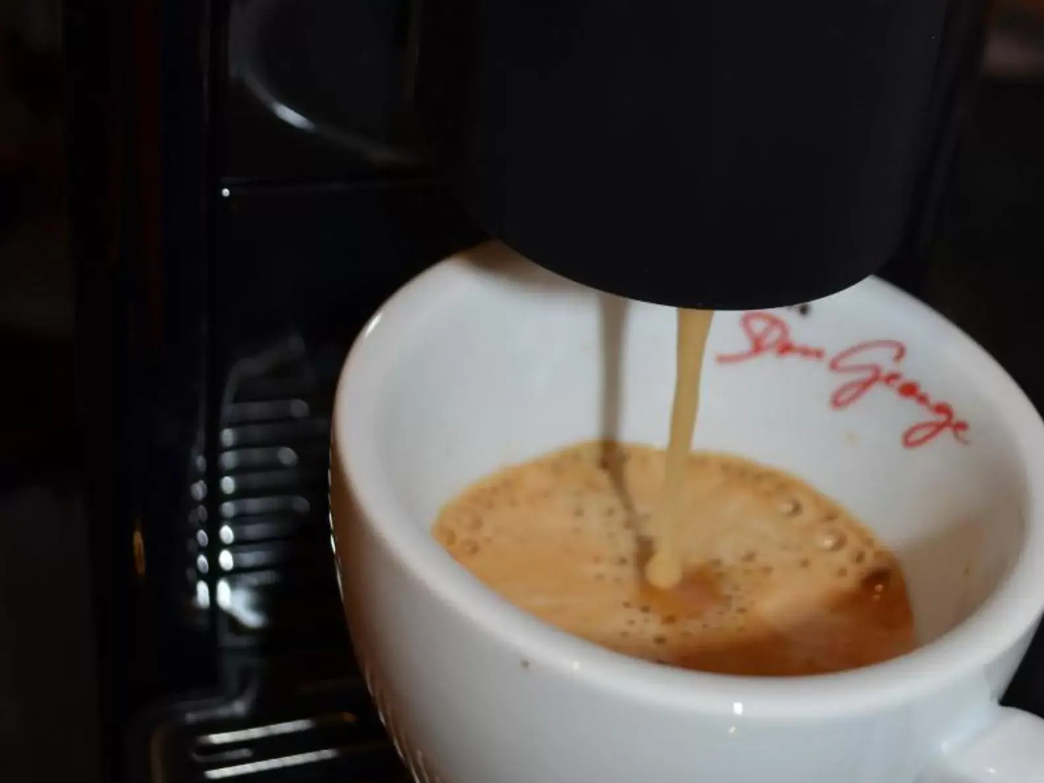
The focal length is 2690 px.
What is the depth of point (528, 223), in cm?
31.4
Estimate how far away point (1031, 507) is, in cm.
34.4
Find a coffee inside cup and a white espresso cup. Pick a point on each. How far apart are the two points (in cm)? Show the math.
Coffee inside cup: pixel (729, 561), depth ≈ 37.1 cm
White espresso cup: pixel (724, 758), depth ≈ 30.9 cm
Gap across the image ≈ 1.4 cm
Depth gap = 37.1 − 30.9 = 6.2 cm
Total distance = √(gap across the image² + depth gap²) = √(1.4² + 6.2²) = 6.4 cm
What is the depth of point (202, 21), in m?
0.337
